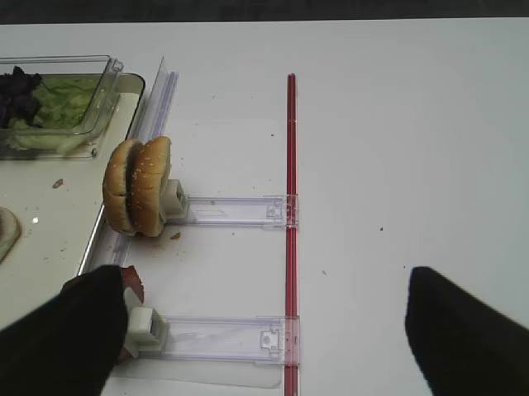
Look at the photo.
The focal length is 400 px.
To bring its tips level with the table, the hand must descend 0.229 m.
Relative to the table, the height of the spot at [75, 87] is 0.029 m.
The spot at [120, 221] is 0.055 m above the table.
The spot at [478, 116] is 0.000 m above the table.
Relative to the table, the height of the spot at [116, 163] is 0.090 m.
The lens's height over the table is 0.343 m.
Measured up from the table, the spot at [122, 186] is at 0.081 m.
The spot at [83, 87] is 0.028 m above the table.
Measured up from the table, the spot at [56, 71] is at 0.033 m.
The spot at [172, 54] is 0.000 m above the table.
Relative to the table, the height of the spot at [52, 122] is 0.019 m.
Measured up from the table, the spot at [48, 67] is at 0.035 m.
